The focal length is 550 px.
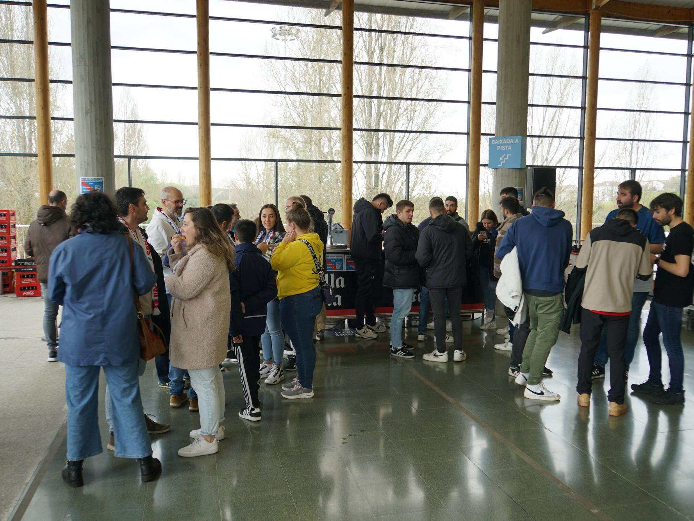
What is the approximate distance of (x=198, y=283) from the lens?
332 cm

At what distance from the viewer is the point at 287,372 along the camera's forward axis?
17.6ft

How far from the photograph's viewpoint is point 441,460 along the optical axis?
3503 millimetres

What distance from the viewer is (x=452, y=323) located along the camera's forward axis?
18.7 ft

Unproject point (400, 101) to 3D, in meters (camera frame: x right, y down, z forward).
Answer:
(1.25, -3.68, 12.80)

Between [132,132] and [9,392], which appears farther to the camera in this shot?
[132,132]

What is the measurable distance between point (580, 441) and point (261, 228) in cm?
403

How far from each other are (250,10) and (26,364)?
361 inches

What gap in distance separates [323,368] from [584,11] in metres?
12.4

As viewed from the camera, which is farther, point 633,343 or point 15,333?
point 15,333

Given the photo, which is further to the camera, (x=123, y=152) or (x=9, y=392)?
(x=123, y=152)

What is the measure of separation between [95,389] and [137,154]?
30.9 feet

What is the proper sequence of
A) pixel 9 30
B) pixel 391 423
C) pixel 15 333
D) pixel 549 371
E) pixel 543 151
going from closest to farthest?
pixel 391 423
pixel 549 371
pixel 15 333
pixel 9 30
pixel 543 151

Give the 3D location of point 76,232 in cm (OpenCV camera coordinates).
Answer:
(-150, -16, 309)

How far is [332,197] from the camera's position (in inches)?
496

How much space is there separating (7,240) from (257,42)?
635cm

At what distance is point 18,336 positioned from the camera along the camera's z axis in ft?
22.2

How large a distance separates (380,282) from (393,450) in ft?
11.4

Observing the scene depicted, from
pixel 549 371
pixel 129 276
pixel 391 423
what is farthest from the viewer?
pixel 549 371

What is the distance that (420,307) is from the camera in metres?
6.57

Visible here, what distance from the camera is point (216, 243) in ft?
11.2

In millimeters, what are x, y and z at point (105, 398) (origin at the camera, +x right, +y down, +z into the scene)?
(-1730, 987, 4009)

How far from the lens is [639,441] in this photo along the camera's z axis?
3.76 metres
